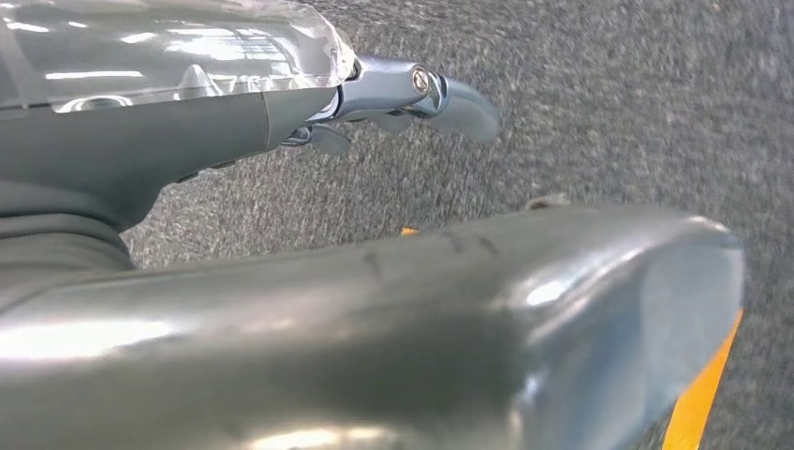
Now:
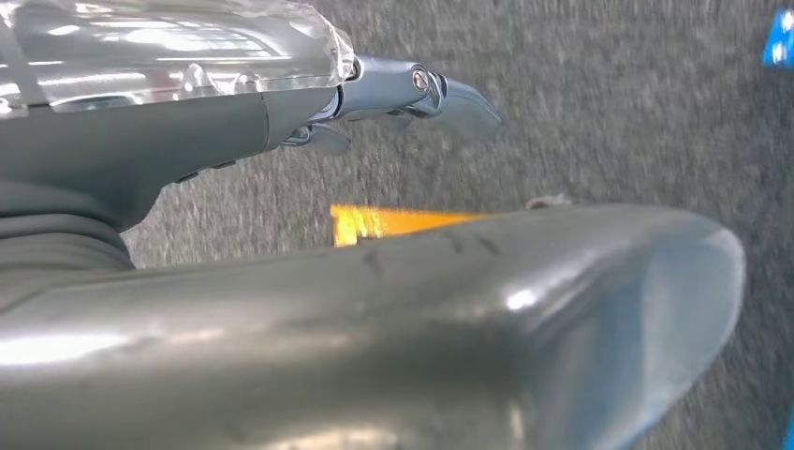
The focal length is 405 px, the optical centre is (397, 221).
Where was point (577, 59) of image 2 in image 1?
[602, 140]
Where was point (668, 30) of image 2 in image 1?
[695, 128]
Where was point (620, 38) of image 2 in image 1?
[647, 128]
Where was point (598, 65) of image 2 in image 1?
[623, 149]
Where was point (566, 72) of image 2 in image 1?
[590, 151]
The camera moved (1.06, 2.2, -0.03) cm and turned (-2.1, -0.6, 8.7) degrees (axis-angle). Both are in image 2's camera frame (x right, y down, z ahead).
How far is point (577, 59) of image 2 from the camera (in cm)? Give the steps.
Match in image 1: (602, 140)
Lens distortion: small
With the camera's turn undone = (602, 140) rotated by (2.1, 0.6, -8.7) degrees = (593, 93)
Parallax in y = 93 − 59 = 34 px
Pixels from centre = 93 − 221 = -128 px
Depth = (focal length × move down − pixels from centre × move ahead) ÷ parallax = (405 × 2.2 − (-128) × (-0.03)) ÷ 34 = (891 − 3.84) ÷ 34 = 887.16 ÷ 34 = 26.1 cm
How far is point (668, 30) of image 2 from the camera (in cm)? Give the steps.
Match in image 1: (695, 128)
Lens distortion: small
With the camera's turn undone = (695, 128) rotated by (2.1, 0.6, -8.7) degrees = (686, 66)
Parallax in y = 66 − 30 = 36 px
Pixels from centre = 66 − 221 = -155 px
Depth = (focal length × move down − pixels from centre × move ahead) ÷ parallax = (405 × 2.2 − (-155) × (-0.03)) ÷ 36 = (891 − 4.65) ÷ 36 = 886.35 ÷ 36 = 24.6 cm
